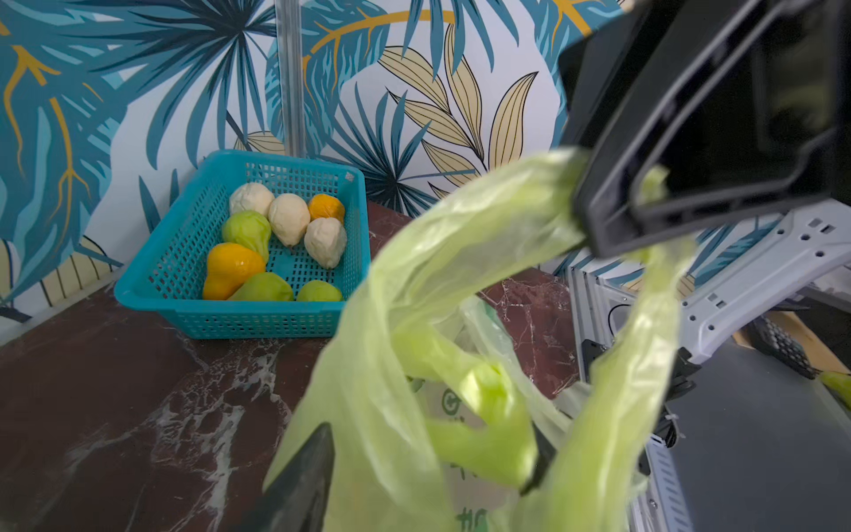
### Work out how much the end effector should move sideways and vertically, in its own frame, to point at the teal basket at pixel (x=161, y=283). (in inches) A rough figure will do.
left by 12 in, then down by 4 in

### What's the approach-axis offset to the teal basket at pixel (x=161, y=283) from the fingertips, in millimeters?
247 mm

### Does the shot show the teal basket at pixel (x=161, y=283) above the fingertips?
yes

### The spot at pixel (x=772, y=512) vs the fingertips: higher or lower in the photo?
lower

